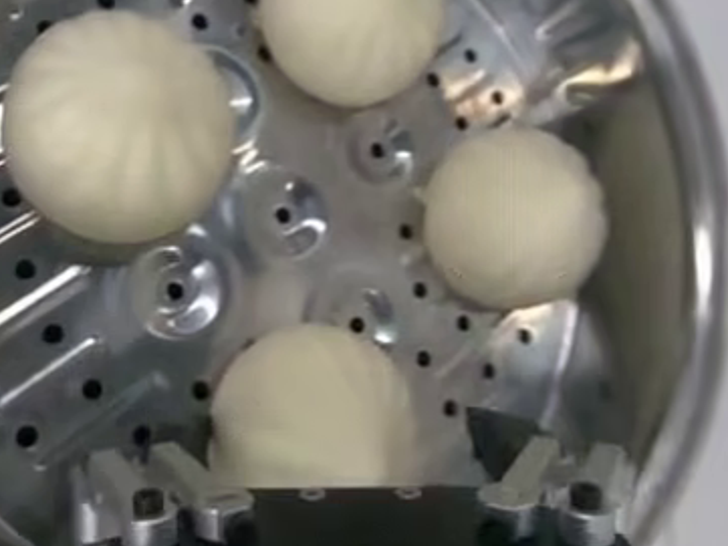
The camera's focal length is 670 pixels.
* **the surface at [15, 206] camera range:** 21.6 centimetres
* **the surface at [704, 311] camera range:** 24.6 centimetres
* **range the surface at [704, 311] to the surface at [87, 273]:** 21.8 centimetres
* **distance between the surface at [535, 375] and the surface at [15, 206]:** 21.2 centimetres
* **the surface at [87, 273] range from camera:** 22.1 centimetres
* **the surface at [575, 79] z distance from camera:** 28.7 centimetres
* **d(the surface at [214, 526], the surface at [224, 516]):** 0.3 centimetres
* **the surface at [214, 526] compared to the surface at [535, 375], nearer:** The surface at [214, 526]
